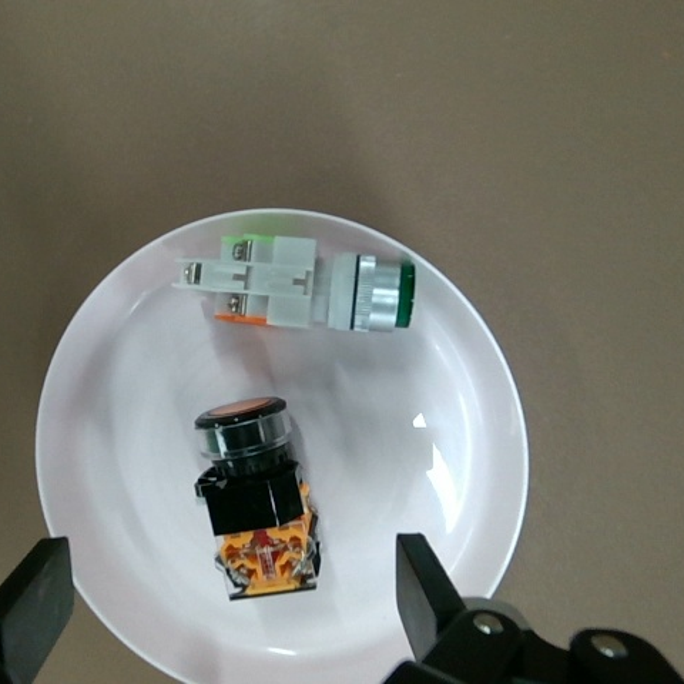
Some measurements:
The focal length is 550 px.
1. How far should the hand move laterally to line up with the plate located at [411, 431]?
Right by 6.5 centimetres.
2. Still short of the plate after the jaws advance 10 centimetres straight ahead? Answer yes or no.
No.
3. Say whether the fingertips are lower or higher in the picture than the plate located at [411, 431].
Lower.
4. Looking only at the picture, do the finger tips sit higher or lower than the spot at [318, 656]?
Higher.
